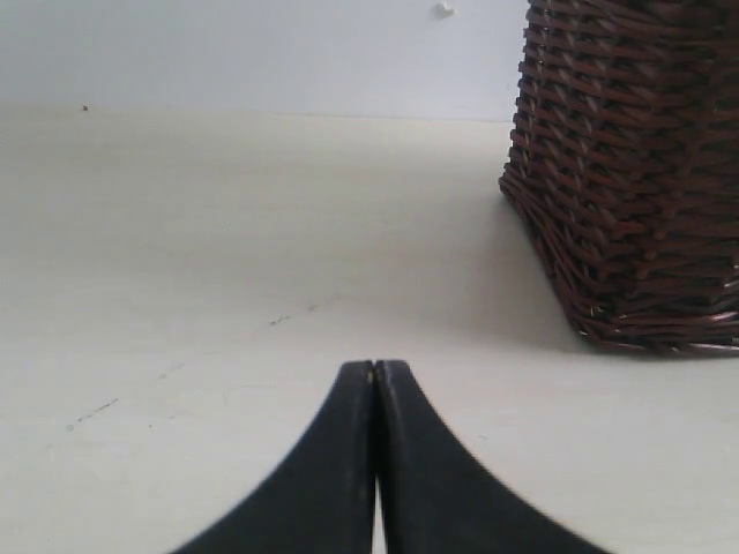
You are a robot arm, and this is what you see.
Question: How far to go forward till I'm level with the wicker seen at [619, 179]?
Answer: Roughly 24 centimeters ahead of the tips.

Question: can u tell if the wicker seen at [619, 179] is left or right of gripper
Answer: Hmm, right.

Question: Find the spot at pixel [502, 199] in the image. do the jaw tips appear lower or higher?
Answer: In the image, the jaw tips appear lower than the spot at pixel [502, 199].

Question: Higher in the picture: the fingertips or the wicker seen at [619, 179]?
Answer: In the picture, the wicker seen at [619, 179] appears higher than the fingertips.

